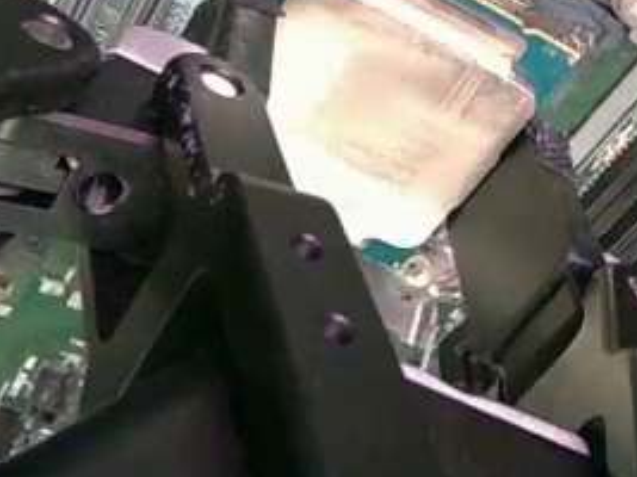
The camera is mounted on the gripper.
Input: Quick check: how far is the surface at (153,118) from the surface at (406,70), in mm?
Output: Approximately 45 mm.
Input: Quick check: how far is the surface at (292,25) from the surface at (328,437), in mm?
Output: Approximately 80 mm.
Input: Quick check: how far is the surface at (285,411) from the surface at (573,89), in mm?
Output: Approximately 118 mm.
